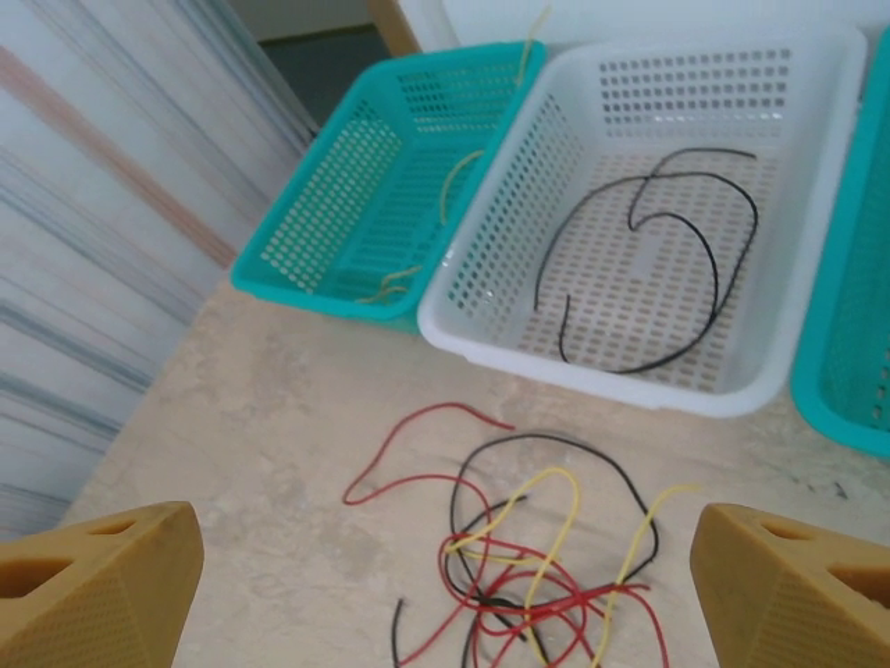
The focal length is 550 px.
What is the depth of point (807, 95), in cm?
45.4
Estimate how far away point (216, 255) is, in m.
0.844
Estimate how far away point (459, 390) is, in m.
0.523
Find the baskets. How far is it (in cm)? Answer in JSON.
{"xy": [598, 373], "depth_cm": 35.9}
